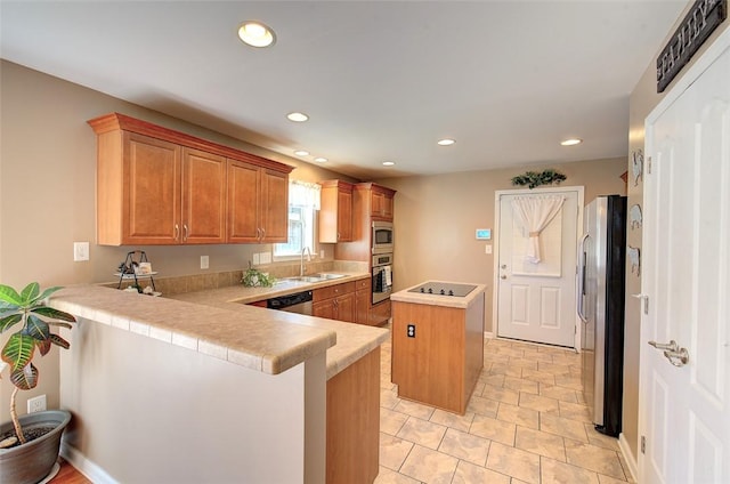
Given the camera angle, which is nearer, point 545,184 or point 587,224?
point 587,224

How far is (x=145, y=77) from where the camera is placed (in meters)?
1.95

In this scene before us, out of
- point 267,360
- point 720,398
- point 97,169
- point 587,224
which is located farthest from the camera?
point 587,224

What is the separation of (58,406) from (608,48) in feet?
12.6

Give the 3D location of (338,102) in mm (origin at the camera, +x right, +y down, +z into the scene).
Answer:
(-198, -1030, 2293)

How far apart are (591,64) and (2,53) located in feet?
10.8

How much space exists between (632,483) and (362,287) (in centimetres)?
307

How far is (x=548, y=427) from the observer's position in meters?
2.33

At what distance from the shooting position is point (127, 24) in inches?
57.3

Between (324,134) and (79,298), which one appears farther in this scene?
(324,134)

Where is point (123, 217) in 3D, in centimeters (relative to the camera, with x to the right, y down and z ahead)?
(-161, -16, 207)

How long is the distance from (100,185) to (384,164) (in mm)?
3066

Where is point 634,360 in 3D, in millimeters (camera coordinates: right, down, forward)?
(1625, 711, 1873)

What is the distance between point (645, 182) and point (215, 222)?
2.97 meters

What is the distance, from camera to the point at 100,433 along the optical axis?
5.52ft

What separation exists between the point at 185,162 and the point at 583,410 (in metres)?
3.78

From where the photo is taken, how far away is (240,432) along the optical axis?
1.10m

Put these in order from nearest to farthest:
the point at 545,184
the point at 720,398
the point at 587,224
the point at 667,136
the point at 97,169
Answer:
the point at 720,398 < the point at 667,136 < the point at 97,169 < the point at 587,224 < the point at 545,184

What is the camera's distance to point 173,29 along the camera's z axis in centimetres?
148

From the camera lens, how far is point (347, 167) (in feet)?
14.7

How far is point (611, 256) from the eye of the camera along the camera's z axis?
2.11 m

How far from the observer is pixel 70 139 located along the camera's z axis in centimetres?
206
